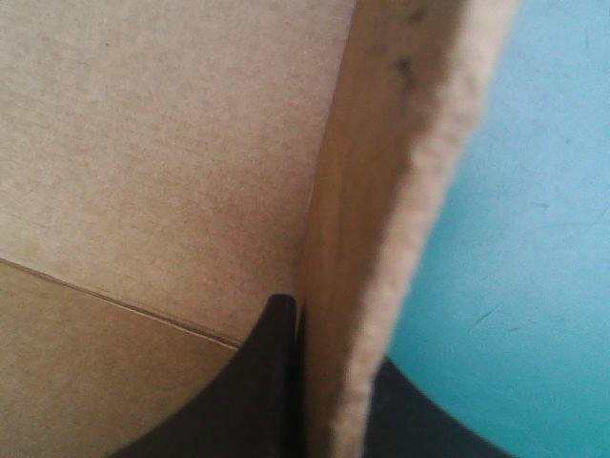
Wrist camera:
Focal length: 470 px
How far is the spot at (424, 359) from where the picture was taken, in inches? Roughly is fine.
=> 8in.
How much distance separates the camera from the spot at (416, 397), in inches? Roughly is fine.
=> Close to 3in.
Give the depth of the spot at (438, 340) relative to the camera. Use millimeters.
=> About 208mm.
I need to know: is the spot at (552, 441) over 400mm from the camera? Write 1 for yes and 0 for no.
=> 0
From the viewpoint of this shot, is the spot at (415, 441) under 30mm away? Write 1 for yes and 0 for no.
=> 0
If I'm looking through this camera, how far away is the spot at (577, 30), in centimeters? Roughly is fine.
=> Depth: 18cm.
